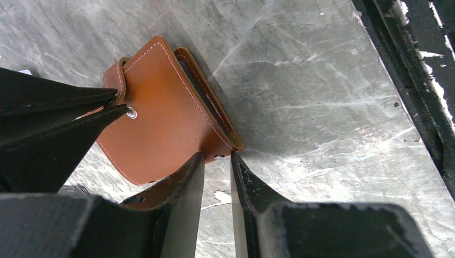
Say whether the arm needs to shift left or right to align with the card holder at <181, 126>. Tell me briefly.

With the gripper as reference, the card holder at <181, 126> sits to the left.

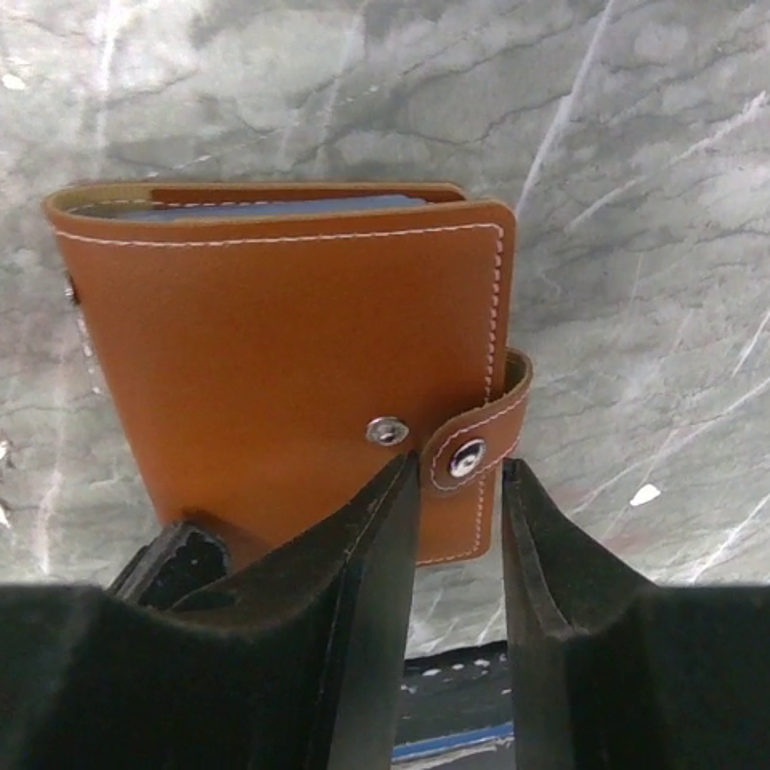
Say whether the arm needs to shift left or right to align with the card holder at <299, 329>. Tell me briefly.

With the gripper as reference, the card holder at <299, 329> sits to the left.

